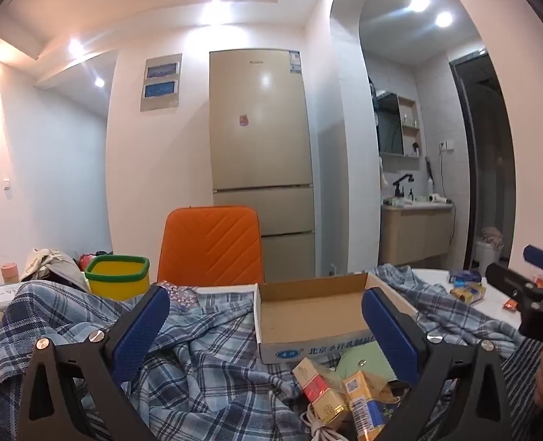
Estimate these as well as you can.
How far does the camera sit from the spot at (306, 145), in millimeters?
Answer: 1129 mm from the camera.
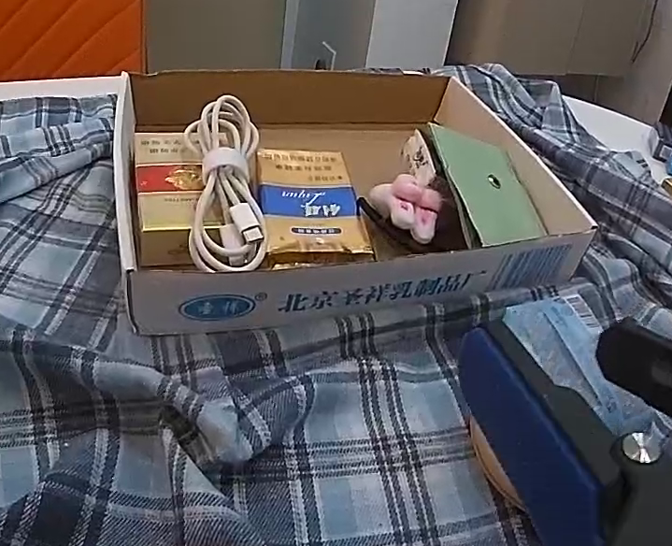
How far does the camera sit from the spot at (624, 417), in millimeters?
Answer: 194 mm from the camera.
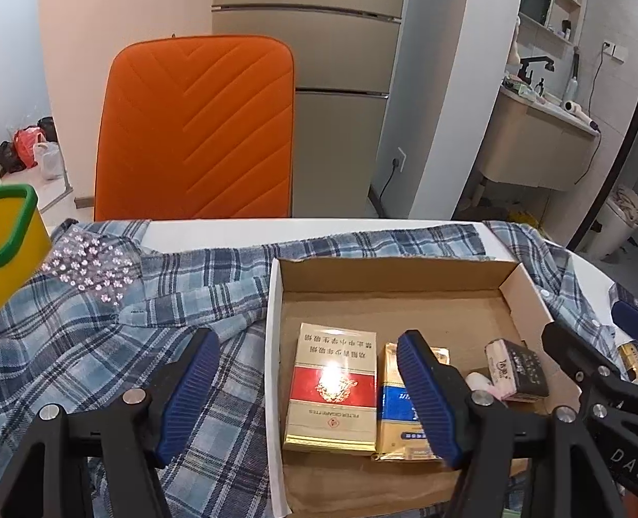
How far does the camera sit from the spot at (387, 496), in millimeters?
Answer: 157 mm from the camera.
